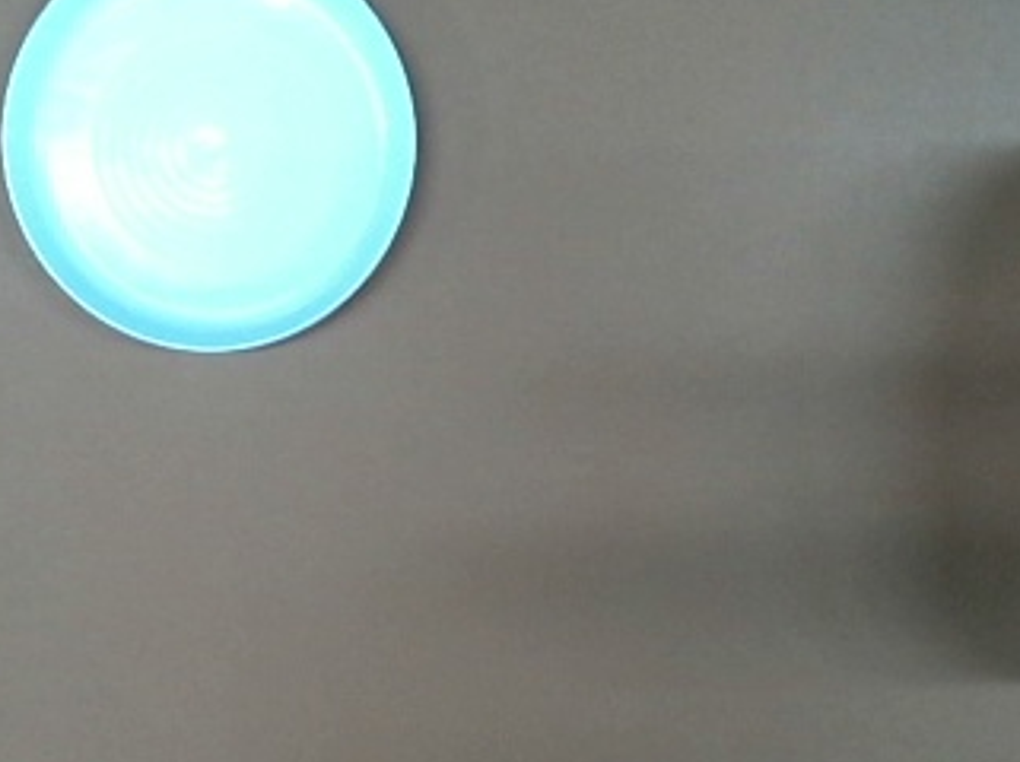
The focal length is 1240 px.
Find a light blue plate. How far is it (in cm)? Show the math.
Pixel: (208, 119)
Endpoints: (1, 139), (414, 139)
Span in pixels = 414 - 1 = 413 px
True span ~ 18.6 cm
Depth = focal length * true span / span in pixels = 1240 * 18.6 / 413 = 55.8 cm
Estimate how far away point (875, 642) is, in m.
0.60
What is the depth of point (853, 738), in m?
0.60
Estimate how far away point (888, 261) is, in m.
0.57
